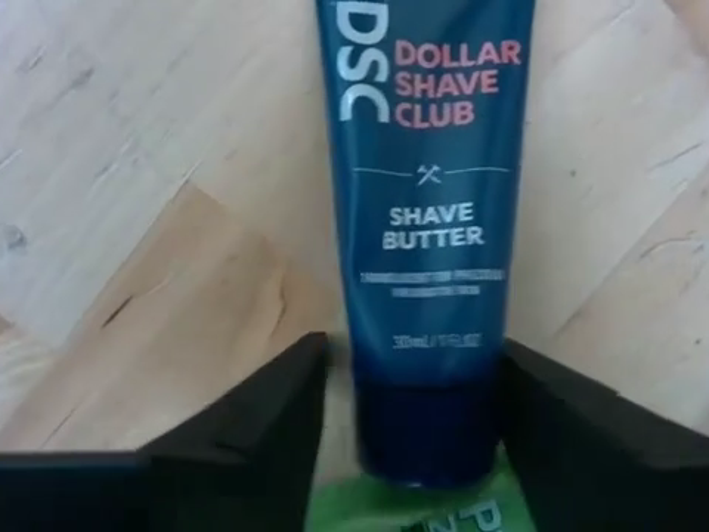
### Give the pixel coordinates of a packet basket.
I can't spot any packet basket.

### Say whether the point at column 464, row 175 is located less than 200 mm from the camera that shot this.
yep

